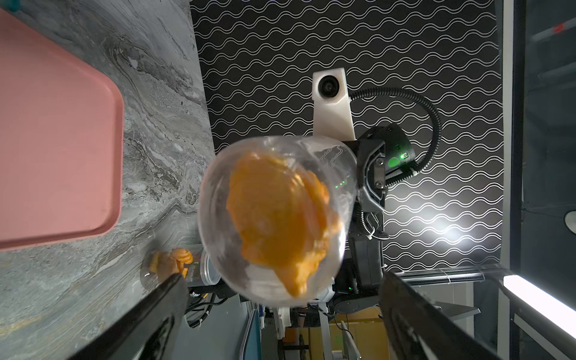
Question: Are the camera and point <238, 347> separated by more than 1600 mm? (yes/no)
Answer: No

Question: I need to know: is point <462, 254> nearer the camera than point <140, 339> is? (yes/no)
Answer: No

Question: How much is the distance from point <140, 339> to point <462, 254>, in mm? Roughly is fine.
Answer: 932

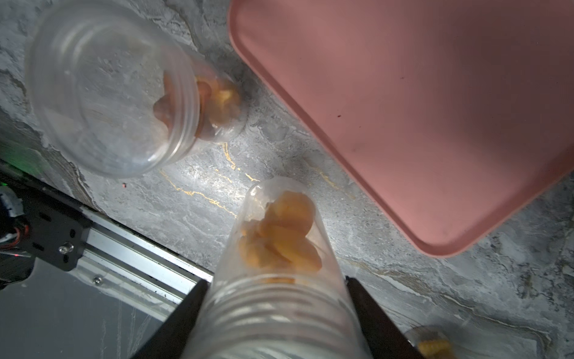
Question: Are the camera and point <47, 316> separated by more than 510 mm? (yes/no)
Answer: No

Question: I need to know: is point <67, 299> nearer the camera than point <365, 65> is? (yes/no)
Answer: No

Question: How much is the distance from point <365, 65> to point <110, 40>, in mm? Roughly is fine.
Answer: 182

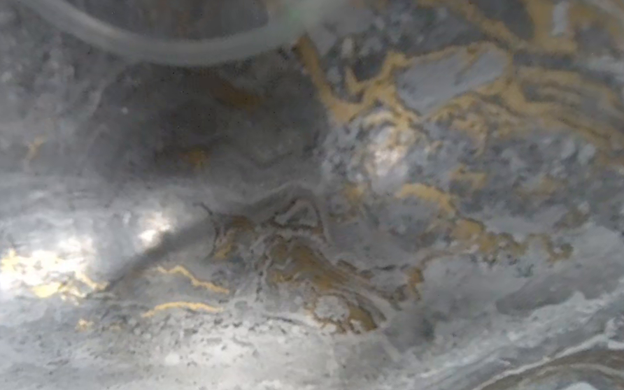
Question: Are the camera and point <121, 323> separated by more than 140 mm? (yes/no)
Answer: No

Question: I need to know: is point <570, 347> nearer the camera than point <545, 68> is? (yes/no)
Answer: No

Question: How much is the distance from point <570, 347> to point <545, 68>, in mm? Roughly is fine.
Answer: 63

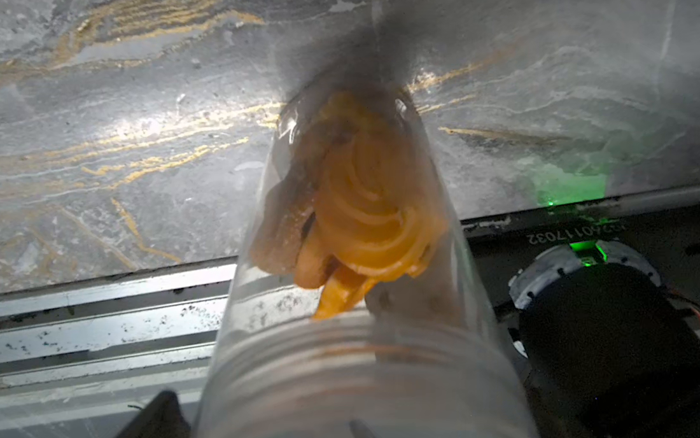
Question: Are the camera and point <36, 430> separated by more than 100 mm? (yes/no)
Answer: Yes

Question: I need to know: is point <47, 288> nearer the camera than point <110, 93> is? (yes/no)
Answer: No

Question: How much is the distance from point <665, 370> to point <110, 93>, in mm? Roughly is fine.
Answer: 219

